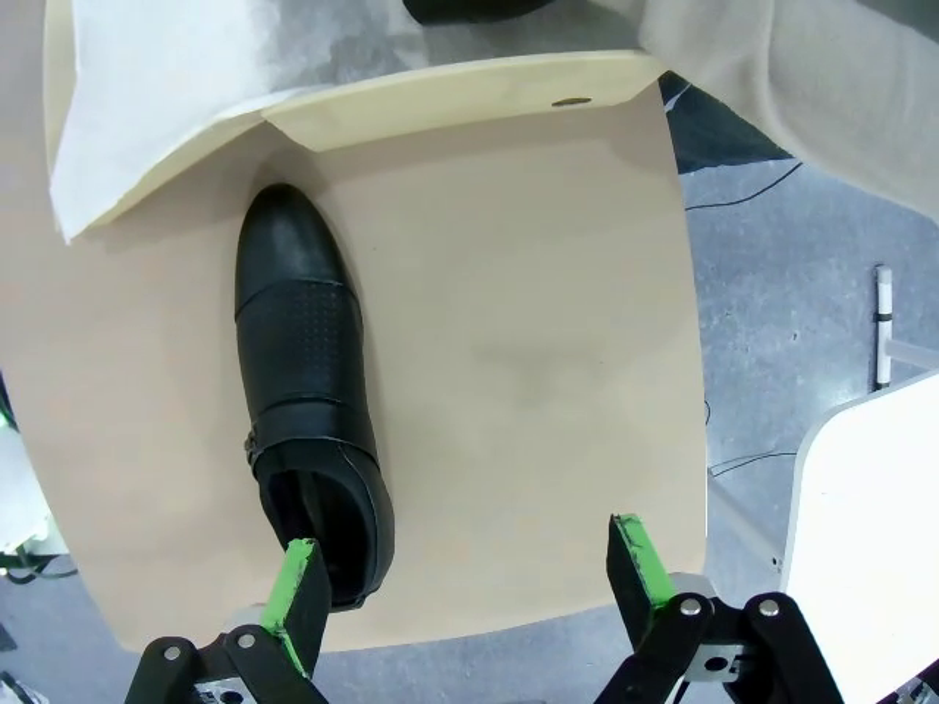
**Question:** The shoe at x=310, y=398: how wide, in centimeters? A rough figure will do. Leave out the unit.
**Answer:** 7

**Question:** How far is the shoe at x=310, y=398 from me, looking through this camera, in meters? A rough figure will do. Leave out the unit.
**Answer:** 0.29

